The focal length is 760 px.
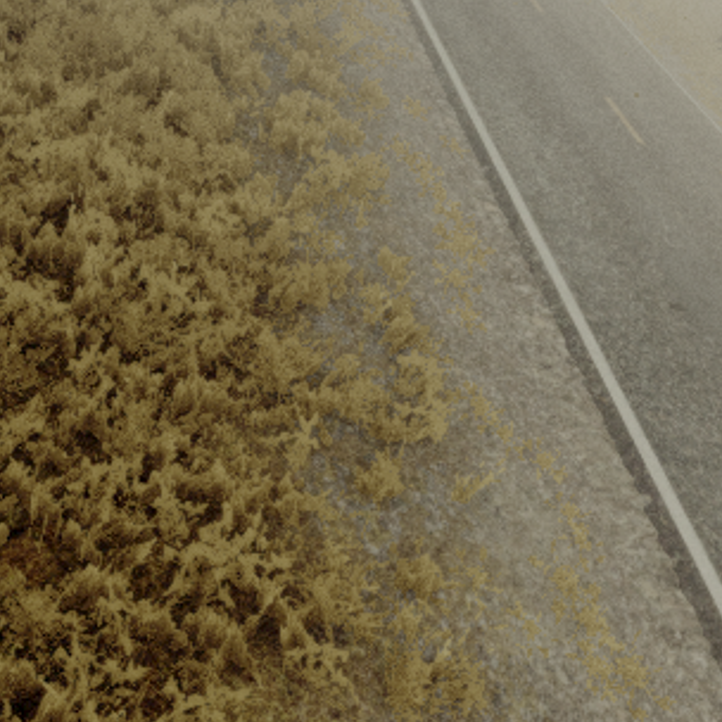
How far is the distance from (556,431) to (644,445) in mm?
928

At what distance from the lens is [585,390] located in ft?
26.8

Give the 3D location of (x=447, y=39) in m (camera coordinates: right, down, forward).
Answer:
(1.55, -5.75, 12.74)

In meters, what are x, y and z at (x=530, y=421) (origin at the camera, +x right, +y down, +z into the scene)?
(1.63, 0.52, 7.56)

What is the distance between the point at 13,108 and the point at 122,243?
6.23 ft

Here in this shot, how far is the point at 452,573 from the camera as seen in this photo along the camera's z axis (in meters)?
6.13

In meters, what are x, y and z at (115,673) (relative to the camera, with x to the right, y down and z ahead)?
(-1.33, 1.63, 4.51)

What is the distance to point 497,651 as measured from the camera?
5896 mm

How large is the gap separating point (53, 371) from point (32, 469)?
0.83m

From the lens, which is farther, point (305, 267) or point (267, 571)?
point (305, 267)

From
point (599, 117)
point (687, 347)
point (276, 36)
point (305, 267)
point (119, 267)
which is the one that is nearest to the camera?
point (119, 267)

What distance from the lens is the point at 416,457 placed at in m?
6.68

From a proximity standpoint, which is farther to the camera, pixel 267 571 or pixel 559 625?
pixel 559 625

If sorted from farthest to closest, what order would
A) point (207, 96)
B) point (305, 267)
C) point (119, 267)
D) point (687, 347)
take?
point (687, 347) → point (207, 96) → point (305, 267) → point (119, 267)

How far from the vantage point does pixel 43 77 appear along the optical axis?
7626 mm

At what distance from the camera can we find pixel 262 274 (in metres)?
7.13

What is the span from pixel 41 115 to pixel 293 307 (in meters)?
3.05

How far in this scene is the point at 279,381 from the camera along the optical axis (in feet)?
21.0

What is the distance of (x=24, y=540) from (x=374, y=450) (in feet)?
8.79

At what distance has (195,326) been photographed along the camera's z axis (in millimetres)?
6349

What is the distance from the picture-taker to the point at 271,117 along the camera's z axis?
29.0ft

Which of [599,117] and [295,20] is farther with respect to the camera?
[599,117]

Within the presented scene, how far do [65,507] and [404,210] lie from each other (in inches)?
208
